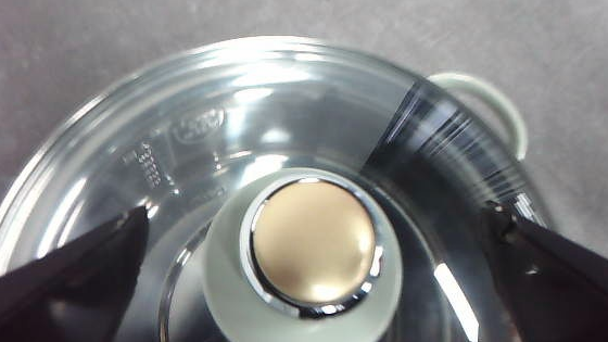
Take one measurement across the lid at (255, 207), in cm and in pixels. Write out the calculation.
Physical span ≈ 24.1 cm
Edges: (0, 207), (541, 207)
Apparent span = 541 − 0 = 541 px
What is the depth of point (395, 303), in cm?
17.5
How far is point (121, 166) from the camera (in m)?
0.233
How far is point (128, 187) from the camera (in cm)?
24.0
